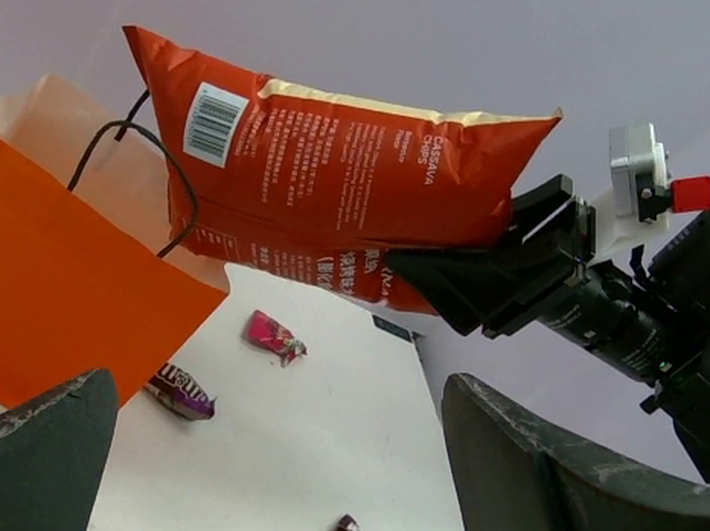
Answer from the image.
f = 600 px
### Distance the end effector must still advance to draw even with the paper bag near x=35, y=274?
Around 234 millimeters.

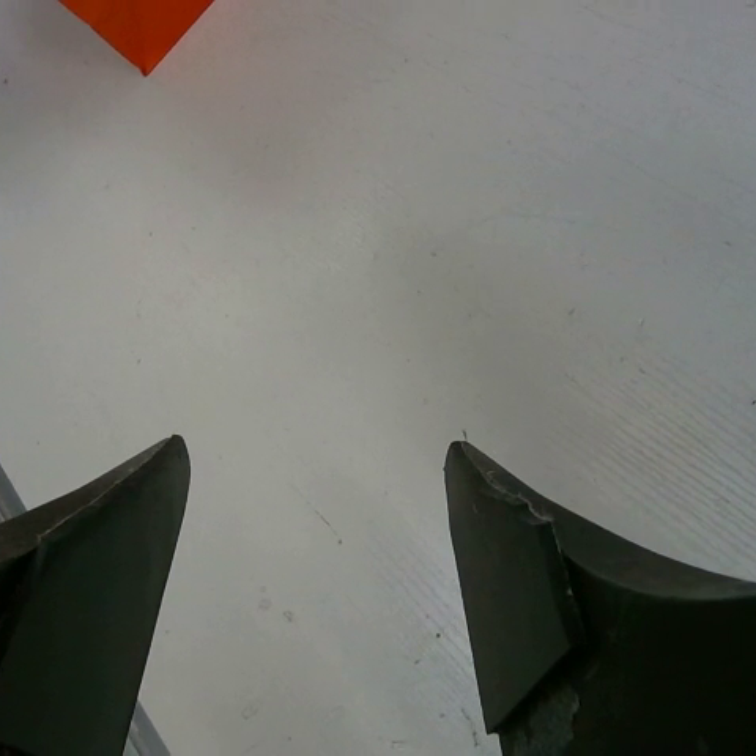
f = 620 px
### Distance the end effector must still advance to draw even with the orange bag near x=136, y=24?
Around 384 millimeters.

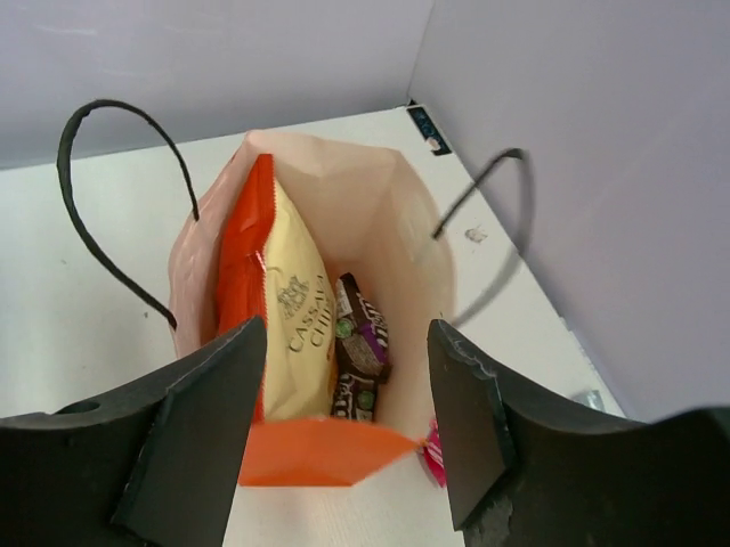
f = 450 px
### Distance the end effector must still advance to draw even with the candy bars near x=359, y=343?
Around 126 millimeters.

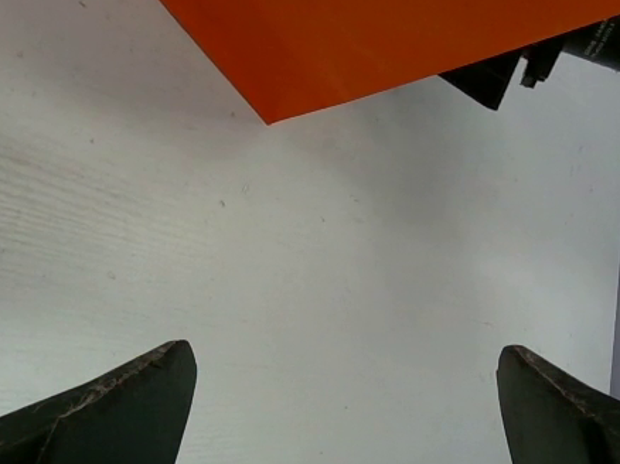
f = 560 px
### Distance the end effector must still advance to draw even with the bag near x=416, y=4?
Around 166 millimeters.

